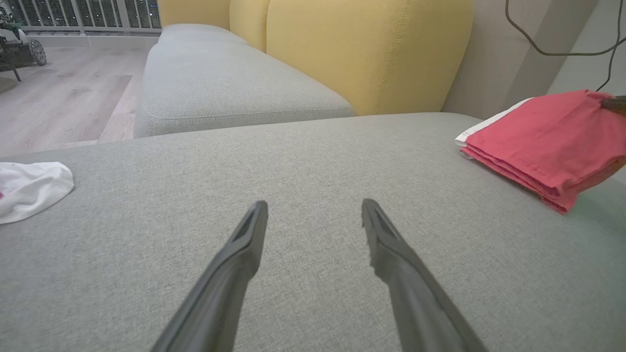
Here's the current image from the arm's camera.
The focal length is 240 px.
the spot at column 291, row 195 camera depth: 9.4 inches
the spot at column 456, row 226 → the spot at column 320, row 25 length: 36.0 inches
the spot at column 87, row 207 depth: 7.9 inches
